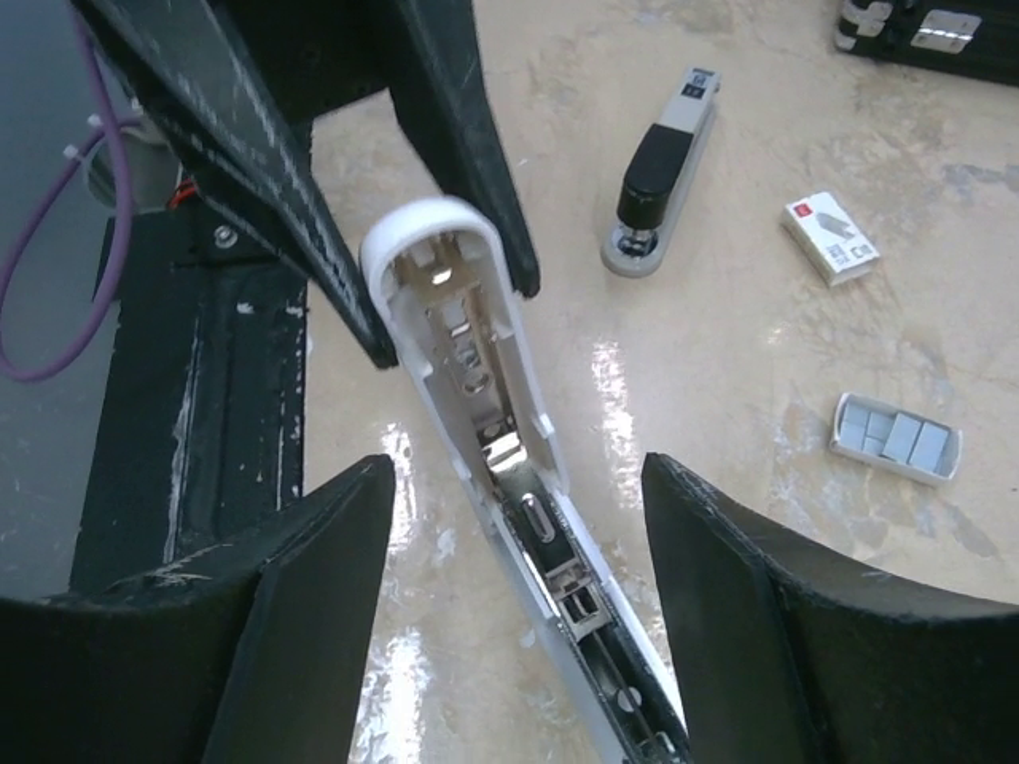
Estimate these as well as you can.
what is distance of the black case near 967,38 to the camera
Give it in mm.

407 millimeters

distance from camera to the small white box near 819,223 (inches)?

14.3 inches

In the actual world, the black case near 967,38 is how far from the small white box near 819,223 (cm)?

18.4 centimeters

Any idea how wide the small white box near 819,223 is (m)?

0.032 meters

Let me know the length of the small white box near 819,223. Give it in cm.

5.7 centimeters

